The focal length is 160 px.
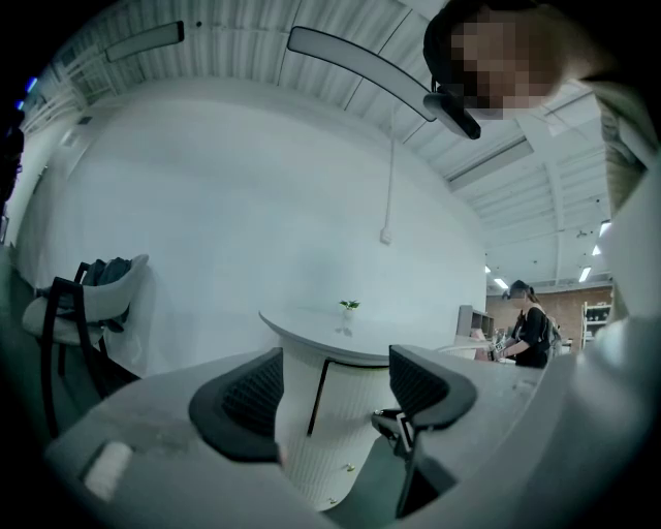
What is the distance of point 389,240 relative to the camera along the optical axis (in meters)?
1.004

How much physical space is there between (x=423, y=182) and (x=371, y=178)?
0.710 metres

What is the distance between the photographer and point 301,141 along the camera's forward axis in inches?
35.12

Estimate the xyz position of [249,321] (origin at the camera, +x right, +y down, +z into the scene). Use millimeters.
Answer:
(-399, 260, 661)

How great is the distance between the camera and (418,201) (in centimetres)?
123.4

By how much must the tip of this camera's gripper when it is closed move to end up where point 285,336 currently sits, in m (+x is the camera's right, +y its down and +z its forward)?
(-0.092, 0.067, 0.140)

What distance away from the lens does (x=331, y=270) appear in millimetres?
844

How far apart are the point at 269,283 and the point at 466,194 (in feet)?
7.914

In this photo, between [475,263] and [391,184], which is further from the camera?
[475,263]

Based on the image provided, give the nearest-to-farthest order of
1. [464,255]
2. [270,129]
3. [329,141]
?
[270,129] → [329,141] → [464,255]

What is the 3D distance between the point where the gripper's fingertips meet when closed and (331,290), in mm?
722

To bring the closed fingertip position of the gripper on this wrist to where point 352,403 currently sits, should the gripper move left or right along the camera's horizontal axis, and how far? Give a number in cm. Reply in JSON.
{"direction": "right", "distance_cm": 3.2}

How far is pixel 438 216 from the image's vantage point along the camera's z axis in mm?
1325

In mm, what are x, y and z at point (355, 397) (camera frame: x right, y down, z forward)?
(46, 273, 268)

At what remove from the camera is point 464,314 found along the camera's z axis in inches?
47.40

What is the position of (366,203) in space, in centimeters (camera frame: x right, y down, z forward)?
(22.0, -43.7, 100.2)

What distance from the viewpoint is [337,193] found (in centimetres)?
92.9

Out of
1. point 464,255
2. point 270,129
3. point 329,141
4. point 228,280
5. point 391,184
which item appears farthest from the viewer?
point 464,255

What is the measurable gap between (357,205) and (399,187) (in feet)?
1.645

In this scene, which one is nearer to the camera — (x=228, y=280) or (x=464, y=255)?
(x=228, y=280)

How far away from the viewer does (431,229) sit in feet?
4.075

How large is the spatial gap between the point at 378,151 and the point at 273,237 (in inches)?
46.50

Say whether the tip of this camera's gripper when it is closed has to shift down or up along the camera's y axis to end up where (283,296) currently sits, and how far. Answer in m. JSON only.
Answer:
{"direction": "down", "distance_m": 0.090}

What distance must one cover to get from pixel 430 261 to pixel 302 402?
129.2 centimetres

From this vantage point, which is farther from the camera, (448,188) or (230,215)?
(448,188)

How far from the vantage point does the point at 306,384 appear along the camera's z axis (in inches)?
11.54

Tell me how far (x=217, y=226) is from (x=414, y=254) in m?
1.286
